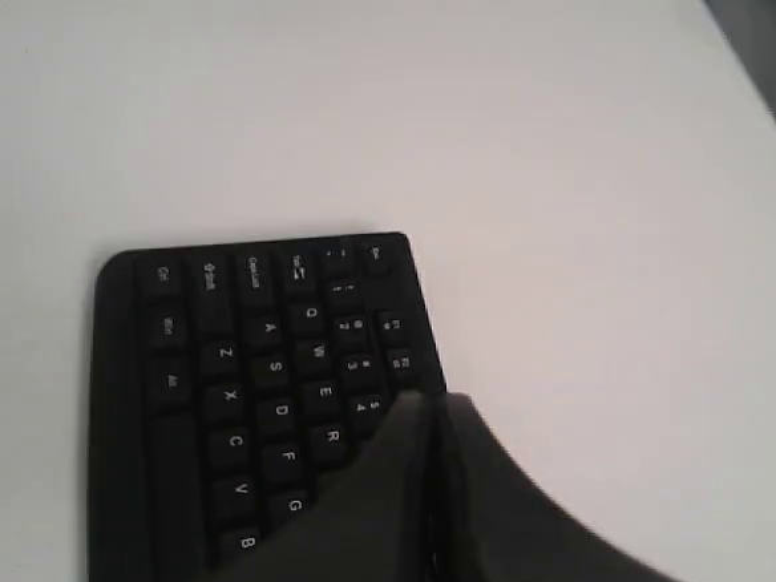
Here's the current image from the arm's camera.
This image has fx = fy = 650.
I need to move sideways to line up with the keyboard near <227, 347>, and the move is 82 millimetres left.
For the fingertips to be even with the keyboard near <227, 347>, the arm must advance 150 millimetres.
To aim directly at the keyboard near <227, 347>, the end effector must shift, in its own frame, down.
